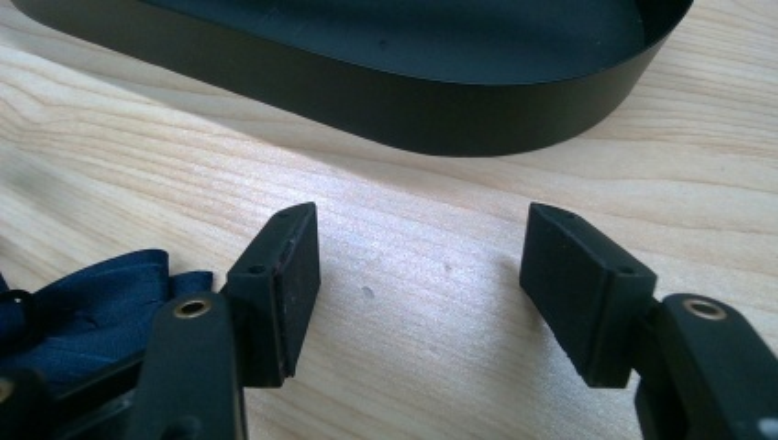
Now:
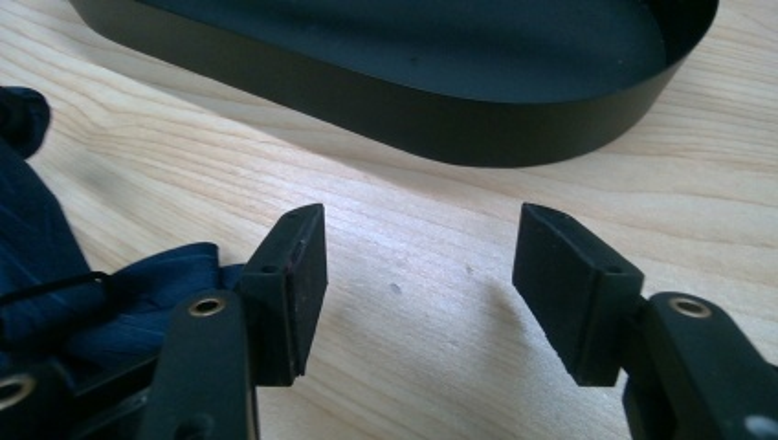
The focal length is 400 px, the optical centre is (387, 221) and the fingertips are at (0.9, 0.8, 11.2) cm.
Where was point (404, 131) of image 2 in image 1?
[374, 119]
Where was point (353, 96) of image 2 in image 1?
[316, 82]
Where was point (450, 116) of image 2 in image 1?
[423, 101]
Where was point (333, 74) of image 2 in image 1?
[293, 57]
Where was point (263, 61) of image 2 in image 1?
[215, 45]
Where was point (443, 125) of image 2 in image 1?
[416, 112]
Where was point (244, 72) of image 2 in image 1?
[196, 58]
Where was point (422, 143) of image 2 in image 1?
[396, 133]
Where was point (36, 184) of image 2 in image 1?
out of view
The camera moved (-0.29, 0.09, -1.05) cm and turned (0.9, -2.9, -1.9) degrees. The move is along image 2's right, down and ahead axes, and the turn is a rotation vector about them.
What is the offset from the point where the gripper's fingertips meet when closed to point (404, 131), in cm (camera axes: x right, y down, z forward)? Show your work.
Match in image 1: (374, 119)
Lens distortion: small
Without the rotation = (374, 119) rotated by (-0.9, 2.9, 1.9) degrees = (398, 126)
Parallax in x = 398 - 404 = -6 px, too small to triangulate
Depth ~ 13.2 cm
Right of the camera = (x - centre x) * depth / focal length = (404 - 387) * 13.2 / 400 = 0.6 cm
Down from the camera = (y - centre y) * depth / focal length = (131 - 221) * 13.2 / 400 = -3.0 cm
Offset = (right, down, depth) - fingertips = (0.6, -3.0, 13.2) - (0.9, 0.8, 11.2) = (-0.3, -3.8, 2.0) cm
Between the fingers? no
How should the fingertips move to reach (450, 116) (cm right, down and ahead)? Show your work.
Match in image 1: (423, 101)
Lens distortion: small
Without the rotation = (423, 101) rotated by (-0.9, 2.9, 1.9) degrees = (447, 109)
Parallax in y = 109 - 116 = -7 px, too small to triangulate
Depth ~ 11.8 cm
Right of the camera = (x - centre x) * depth / focal length = (450 - 387) * 11.8 / 400 = 1.9 cm
Down from the camera = (y - centre y) * depth / focal length = (116 - 221) * 11.8 / 400 = -3.1 cm
Offset = (right, down, depth) - fingertips = (1.9, -3.1, 11.8) - (0.9, 0.8, 11.2) = (1.0, -3.9, 0.6) cm
Between the fingers? no
